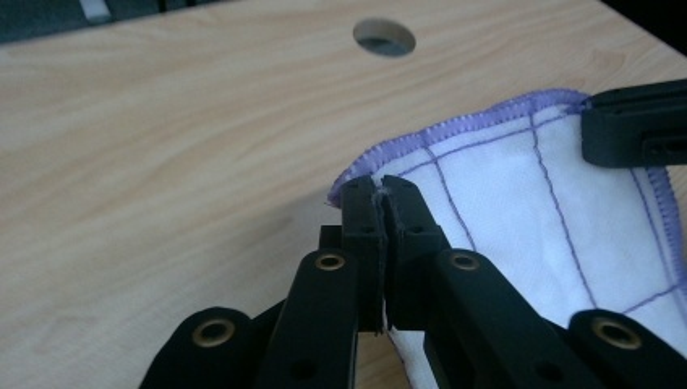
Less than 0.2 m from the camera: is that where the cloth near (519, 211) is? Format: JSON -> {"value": true}
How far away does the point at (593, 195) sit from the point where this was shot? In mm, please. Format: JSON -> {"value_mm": 126}
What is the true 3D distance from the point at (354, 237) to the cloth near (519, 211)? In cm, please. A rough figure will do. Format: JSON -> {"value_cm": 7}
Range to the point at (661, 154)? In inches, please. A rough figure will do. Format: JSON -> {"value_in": 5}
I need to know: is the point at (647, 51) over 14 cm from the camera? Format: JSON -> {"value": true}
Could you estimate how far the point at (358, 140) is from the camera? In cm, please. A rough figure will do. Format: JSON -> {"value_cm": 21}
